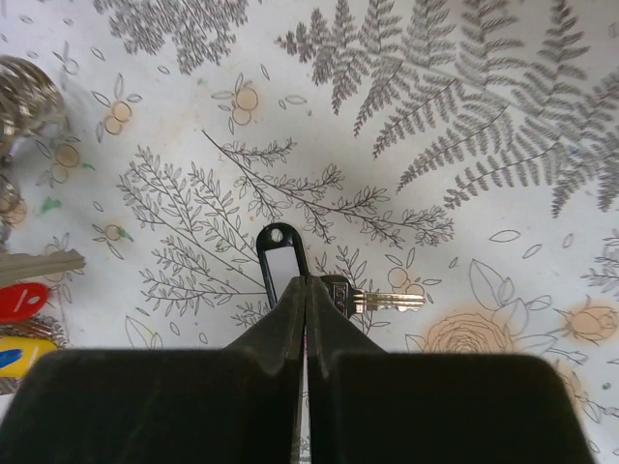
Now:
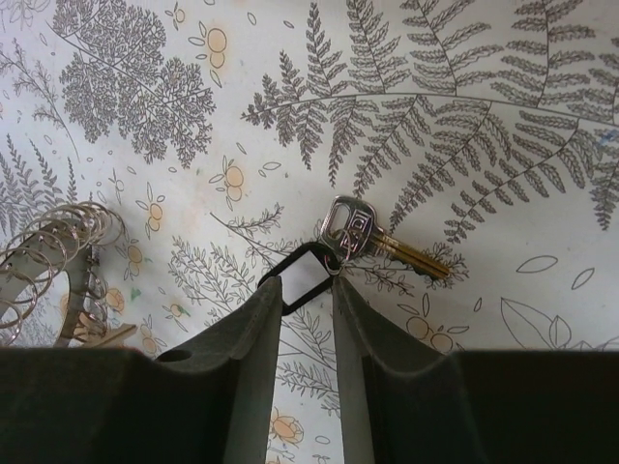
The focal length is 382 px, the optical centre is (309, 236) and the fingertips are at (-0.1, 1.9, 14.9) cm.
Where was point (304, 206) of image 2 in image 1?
[320, 148]
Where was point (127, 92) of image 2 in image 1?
out of view
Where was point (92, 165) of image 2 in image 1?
[29, 29]
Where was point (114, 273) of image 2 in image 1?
[22, 173]
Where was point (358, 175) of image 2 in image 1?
[383, 132]
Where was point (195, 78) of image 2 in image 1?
out of view
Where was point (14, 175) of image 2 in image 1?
out of view
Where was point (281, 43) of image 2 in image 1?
out of view
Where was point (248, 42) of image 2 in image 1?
out of view
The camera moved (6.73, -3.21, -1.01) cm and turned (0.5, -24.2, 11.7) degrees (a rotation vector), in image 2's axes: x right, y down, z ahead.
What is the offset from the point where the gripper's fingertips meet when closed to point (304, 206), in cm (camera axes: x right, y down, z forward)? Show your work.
Same point in image 1: (320, 148)
Lens distortion: small
Corrected for the turn = (320, 148) rotated by (-0.5, 24.2, -11.7) degrees = (472, 125)
Shift in x = 472 − 304 = 168 px
Pixels from centre = 472 − 309 = 163 px
Depth = (focal length × move right − pixels from centre × move ahead) / shift = (382 × 6.73 − 163 × (-1.01)) / 168 = (2570.86 − (-164.63)) / 168 = 2735.49 / 168 = 16.3 cm
Right of the camera = (x − centre x) × depth / focal length = (304 − 309) × 16.3 / 382 = -0.2 cm
Down from the camera = (y − centre y) × depth / focal length = (206 − 236) × 16.3 / 382 = -1.3 cm
Offset = (right, down, depth) − fingertips = (-0.2, -1.3, 16.3) − (-0.1, 1.9, 14.9) = (-0.1, -3.2, 1.4) cm
Between the fingers? no
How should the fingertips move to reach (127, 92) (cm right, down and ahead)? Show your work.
Same point in image 1: out of view, so can't triangulate
Depth by eye ≈ 20.0 cm
Right of the camera ≈ -9.7 cm
Down from the camera ≈ -7.6 cm
Offset = (right, down, depth) − fingertips = (-9.7, -7.6, 20.0) − (-0.1, 1.9, 14.9) = (-9.6, -9.5, 5.1) cm
Between the fingers? no
